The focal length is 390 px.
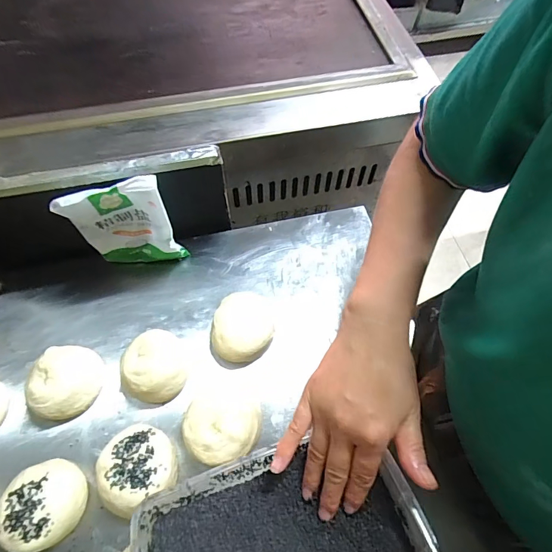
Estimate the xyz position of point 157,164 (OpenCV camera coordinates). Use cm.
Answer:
(-13.1, -12.3, 42.7)

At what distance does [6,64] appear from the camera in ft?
2.098

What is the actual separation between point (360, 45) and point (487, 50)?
44.6cm

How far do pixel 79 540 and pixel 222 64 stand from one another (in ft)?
2.156

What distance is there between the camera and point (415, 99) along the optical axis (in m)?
0.613

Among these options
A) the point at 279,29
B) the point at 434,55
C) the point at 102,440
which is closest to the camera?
the point at 102,440

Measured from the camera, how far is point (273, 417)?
1.451ft

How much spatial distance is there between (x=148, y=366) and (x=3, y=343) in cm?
20.8

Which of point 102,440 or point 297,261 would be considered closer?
point 102,440

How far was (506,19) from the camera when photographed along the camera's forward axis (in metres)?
0.245

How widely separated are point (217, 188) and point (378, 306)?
26.6 centimetres

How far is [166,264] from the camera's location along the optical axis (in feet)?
1.774

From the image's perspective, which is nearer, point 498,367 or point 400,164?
point 498,367

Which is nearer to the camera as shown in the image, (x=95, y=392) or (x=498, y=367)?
(x=498, y=367)

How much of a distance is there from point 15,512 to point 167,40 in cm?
69.6

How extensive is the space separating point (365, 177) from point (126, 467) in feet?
1.832

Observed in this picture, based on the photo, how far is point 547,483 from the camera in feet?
0.781

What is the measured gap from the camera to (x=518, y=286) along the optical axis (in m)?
0.238

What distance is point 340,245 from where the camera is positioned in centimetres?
54.3

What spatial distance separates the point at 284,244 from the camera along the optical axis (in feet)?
1.811

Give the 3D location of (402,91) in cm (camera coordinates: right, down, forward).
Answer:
(20.0, -29.2, 61.2)

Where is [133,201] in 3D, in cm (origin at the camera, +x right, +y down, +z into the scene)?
(-15.9, -8.4, 43.3)

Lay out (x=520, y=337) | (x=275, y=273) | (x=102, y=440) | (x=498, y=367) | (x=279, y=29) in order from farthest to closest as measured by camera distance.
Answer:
(x=279, y=29), (x=275, y=273), (x=102, y=440), (x=498, y=367), (x=520, y=337)
